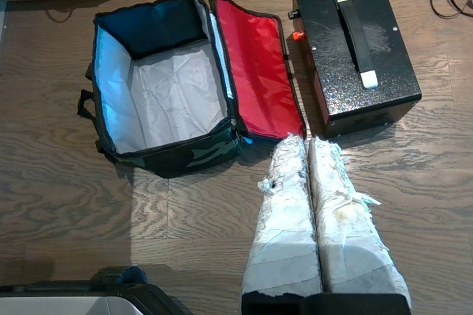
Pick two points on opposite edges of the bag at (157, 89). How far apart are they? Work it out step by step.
True size ≈ 47.0 cm
Opposite edges: (77, 109), (286, 59)
Size in pixels = √((286 − 77)² + (109 − 59)²) = 215 px
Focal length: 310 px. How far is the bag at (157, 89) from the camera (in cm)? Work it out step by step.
Distance = focal length × true size ÷ size in pixels = 310 × 47.0 ÷ 215 = 67.8 cm
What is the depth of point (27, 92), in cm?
68.2
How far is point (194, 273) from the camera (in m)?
0.593
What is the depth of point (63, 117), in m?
0.666
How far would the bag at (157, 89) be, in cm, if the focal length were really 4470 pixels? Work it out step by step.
Distance = focal length × true size ÷ size in pixels = 4470 × 47.0 ÷ 215 = 977.2 cm
